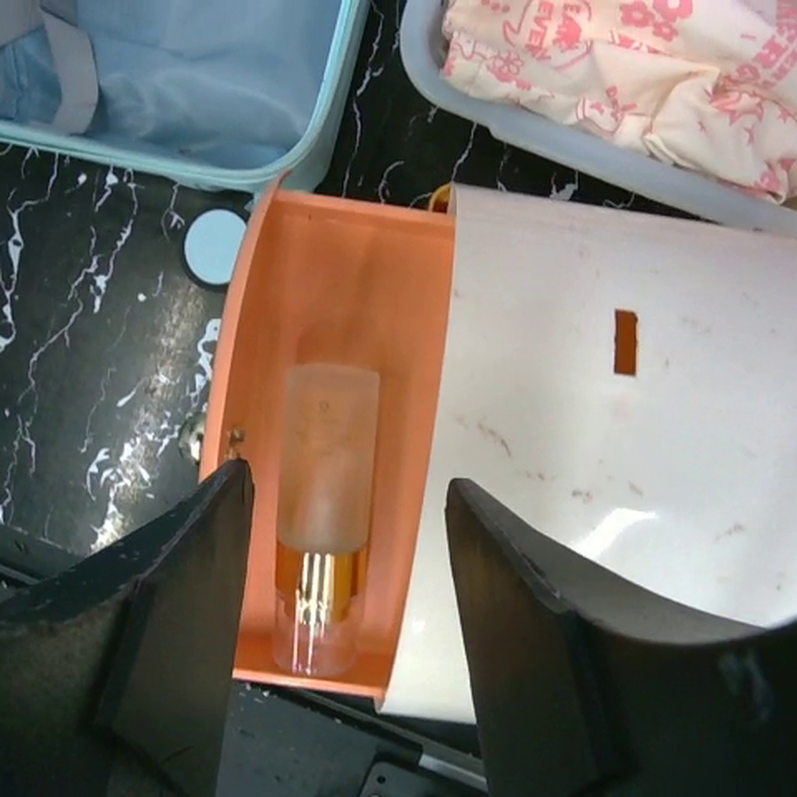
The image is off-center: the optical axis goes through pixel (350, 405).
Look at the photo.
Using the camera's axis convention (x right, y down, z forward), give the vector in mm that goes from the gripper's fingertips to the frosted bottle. -8, 15, 88
